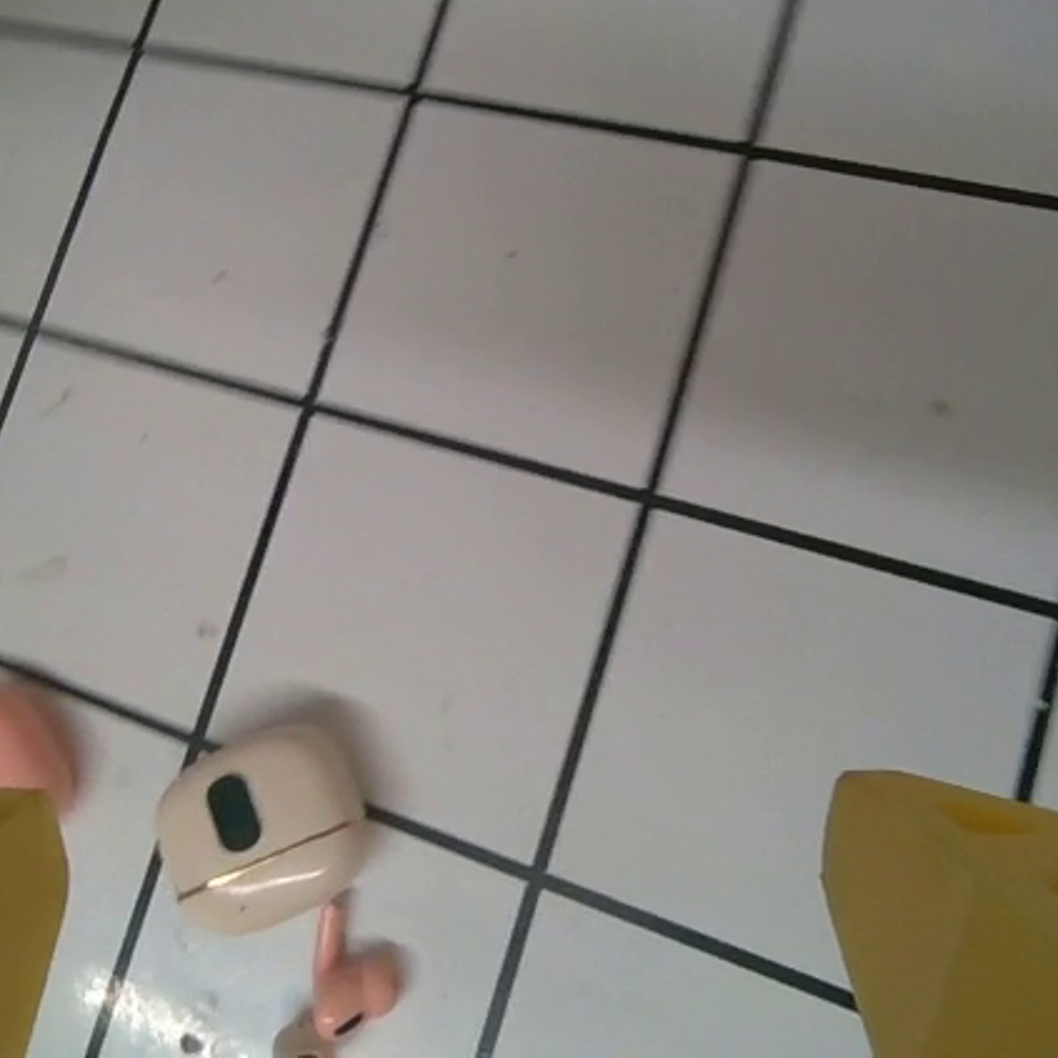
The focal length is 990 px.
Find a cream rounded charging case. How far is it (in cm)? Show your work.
Position in the image: (263, 826)
Edges: (164, 860), (362, 798)
Apparent span = sqrt((362 - 164)**2 + (860 - 798)**2) = 207 px
Physical span ~ 5.4 cm
Depth = focal length * physical span / apparent span = 990 * 5.4 / 207 = 25.8 cm
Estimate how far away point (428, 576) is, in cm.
26.9
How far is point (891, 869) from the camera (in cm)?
8.0
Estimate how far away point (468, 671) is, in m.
0.262
